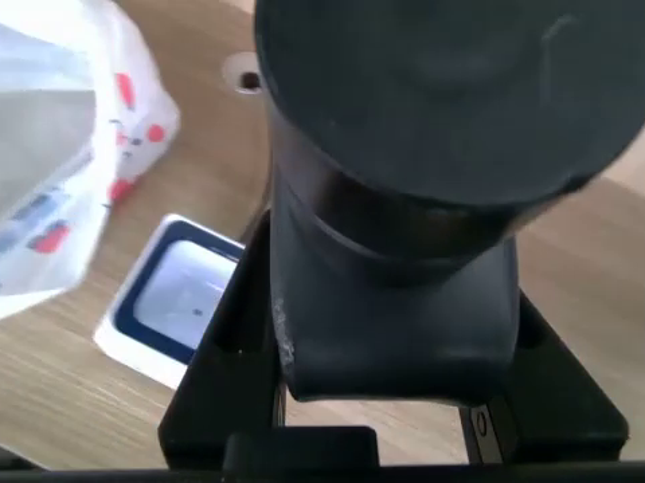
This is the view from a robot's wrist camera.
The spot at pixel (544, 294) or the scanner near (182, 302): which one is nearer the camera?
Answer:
the scanner near (182, 302)
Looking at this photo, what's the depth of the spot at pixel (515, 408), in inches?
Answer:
about 3.0 in
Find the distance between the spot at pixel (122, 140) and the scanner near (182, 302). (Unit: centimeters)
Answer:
about 15.1 cm
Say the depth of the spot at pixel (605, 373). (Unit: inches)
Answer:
about 15.5 in
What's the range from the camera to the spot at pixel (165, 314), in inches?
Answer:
about 13.1 in
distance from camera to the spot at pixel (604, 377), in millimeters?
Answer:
about 392 mm
